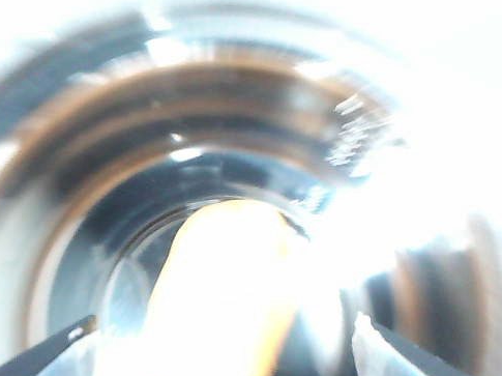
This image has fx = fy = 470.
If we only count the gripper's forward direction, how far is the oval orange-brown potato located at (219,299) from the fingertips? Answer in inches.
about 2.0 inches
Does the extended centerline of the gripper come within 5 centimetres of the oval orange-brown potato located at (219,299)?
yes
